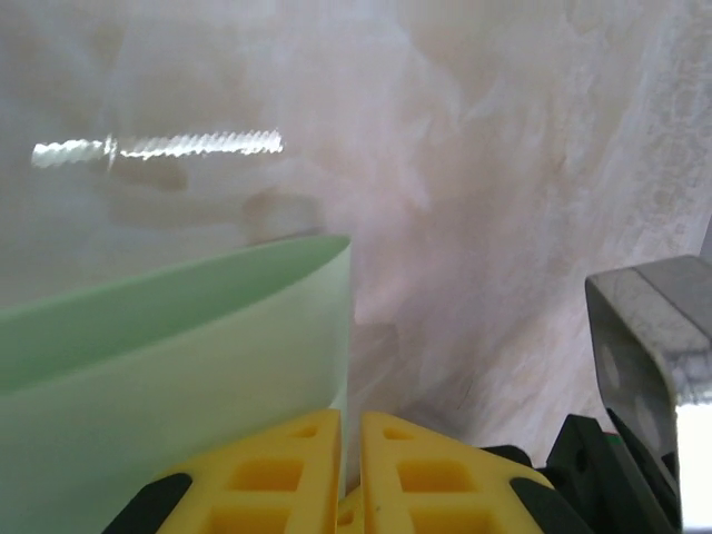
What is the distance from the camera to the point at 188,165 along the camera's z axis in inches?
2.94

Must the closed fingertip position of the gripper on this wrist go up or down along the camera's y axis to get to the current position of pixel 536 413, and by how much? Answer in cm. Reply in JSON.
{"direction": "down", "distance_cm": 4.4}

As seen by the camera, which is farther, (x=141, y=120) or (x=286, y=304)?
(x=286, y=304)

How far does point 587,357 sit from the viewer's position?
275mm

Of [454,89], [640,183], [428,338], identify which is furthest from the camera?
[640,183]

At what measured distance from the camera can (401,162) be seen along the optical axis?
11.0 cm

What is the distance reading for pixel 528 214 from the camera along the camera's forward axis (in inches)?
6.52

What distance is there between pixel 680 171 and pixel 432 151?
0.288 m

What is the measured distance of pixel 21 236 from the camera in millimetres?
61

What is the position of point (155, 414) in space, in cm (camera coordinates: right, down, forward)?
(-3.5, 2.6, 7.8)

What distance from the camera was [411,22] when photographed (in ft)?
0.327

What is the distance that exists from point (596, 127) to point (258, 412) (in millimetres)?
182

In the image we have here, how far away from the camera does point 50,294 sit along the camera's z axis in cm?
6.6

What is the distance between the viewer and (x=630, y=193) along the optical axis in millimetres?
243

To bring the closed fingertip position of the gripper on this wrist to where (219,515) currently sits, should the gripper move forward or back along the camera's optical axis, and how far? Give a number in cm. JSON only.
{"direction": "back", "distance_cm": 3.6}

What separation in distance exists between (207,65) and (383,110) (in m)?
0.043

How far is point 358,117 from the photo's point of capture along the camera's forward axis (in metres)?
0.097

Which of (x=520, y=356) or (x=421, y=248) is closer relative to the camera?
(x=421, y=248)

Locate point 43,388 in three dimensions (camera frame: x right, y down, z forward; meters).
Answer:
(-0.047, 0.018, 0.067)

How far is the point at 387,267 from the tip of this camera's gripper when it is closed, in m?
0.044

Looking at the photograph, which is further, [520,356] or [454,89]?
[520,356]

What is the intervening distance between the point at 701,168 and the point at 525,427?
0.923 ft

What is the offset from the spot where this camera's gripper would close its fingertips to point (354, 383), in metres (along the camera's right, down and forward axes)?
(0.001, -0.003, 0.028)

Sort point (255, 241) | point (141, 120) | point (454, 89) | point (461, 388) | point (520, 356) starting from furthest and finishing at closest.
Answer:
point (520, 356)
point (461, 388)
point (454, 89)
point (255, 241)
point (141, 120)

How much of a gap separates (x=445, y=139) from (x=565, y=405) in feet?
0.726

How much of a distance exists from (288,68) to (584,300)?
21.8 centimetres

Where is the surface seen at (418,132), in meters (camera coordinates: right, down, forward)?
(0.018, -0.035, 0.112)
